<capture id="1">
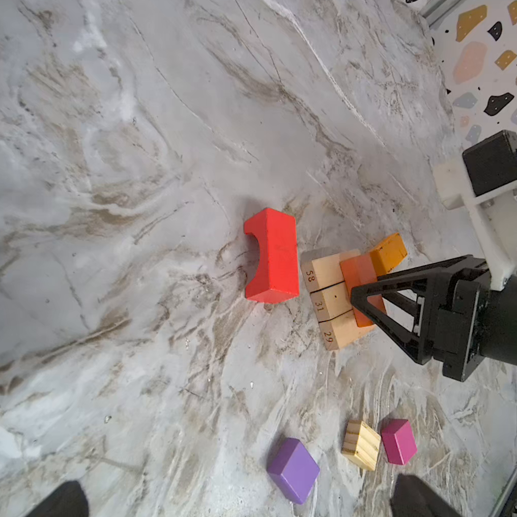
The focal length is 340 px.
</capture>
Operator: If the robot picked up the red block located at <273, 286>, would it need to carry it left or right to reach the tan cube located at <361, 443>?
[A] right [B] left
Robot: A
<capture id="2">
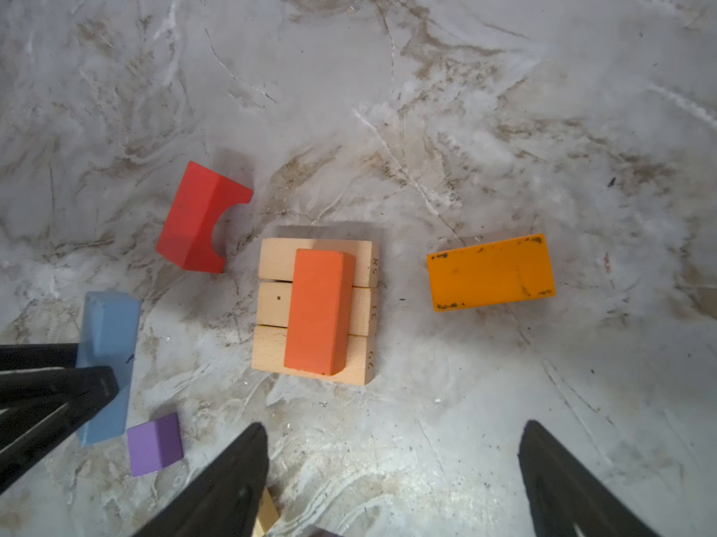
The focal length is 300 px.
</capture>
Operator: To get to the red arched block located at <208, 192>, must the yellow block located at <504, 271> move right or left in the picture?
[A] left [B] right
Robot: A
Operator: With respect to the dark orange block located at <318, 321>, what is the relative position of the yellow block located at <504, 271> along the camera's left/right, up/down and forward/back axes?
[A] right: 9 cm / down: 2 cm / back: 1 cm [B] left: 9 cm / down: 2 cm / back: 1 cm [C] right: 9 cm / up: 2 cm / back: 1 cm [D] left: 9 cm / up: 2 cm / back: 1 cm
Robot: C
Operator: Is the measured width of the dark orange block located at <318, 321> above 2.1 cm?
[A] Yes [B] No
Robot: A
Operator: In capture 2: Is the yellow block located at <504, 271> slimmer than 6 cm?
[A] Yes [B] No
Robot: A
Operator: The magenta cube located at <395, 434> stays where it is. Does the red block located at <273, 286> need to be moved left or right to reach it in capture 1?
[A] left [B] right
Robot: B
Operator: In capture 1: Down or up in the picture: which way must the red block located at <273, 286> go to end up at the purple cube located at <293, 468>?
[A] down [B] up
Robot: A
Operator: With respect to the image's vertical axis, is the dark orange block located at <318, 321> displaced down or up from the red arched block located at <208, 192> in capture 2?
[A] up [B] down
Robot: B
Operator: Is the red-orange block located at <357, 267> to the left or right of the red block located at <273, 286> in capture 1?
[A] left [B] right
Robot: B
